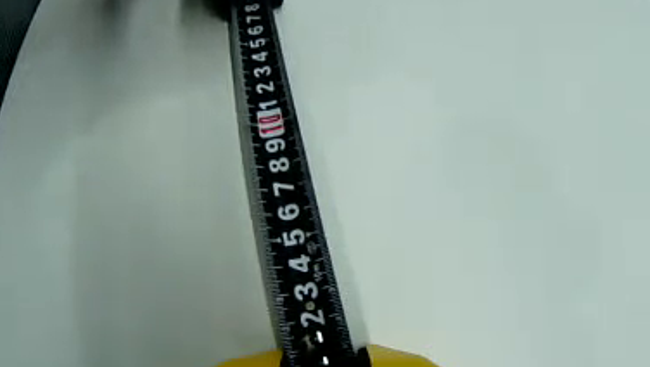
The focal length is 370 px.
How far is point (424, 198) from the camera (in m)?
0.15
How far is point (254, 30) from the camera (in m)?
0.17
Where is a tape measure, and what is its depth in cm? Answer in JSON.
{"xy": [305, 298], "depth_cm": 12.0}
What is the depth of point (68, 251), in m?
0.14
